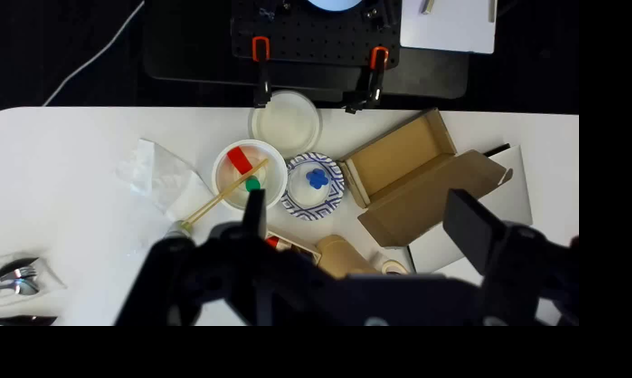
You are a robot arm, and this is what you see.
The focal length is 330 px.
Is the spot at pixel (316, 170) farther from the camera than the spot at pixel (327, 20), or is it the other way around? spot at pixel (316, 170)
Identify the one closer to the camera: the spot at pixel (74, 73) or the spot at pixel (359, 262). spot at pixel (359, 262)
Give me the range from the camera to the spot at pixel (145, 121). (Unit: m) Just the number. 0.696
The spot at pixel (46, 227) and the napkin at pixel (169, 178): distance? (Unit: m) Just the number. 0.264
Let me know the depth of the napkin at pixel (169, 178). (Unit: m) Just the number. 0.716
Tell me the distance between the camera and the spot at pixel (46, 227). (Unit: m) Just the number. 0.683
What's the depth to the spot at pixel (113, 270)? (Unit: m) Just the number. 0.716
